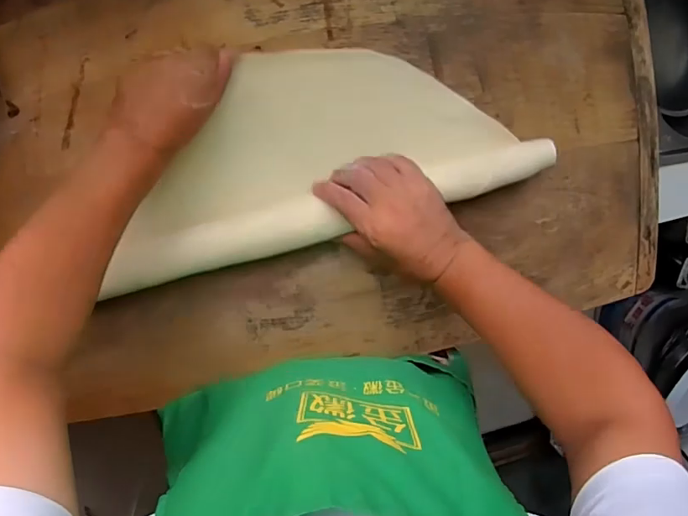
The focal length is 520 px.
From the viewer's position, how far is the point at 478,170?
1.683ft

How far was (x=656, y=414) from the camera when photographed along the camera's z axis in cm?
32.7

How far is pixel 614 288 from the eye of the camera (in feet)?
2.065

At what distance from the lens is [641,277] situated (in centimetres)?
63.5

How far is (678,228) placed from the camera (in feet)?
4.276

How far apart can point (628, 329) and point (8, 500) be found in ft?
5.017

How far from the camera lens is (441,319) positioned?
2.000 feet

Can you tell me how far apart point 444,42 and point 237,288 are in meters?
0.340

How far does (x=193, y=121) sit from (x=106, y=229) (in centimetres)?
12.6

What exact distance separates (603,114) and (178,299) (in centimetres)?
53.3

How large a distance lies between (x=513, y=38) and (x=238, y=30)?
285 millimetres

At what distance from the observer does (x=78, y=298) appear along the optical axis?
1.070 ft

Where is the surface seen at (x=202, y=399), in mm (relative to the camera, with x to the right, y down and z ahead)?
(-152, 154, 531)

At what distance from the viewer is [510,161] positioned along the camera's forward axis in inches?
20.08

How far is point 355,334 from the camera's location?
60.5 centimetres

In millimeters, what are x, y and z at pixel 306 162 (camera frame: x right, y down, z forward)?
(-36, -95, 505)

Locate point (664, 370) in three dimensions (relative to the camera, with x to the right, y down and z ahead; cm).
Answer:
(83.1, 27.3, 112.0)
